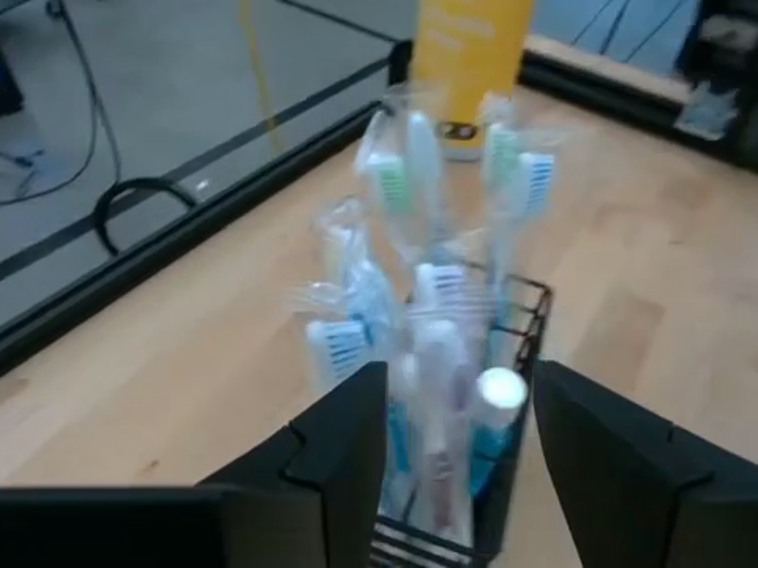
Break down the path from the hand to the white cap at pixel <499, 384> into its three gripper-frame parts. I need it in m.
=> 0.031 m right / 0.068 m down / 0.113 m forward
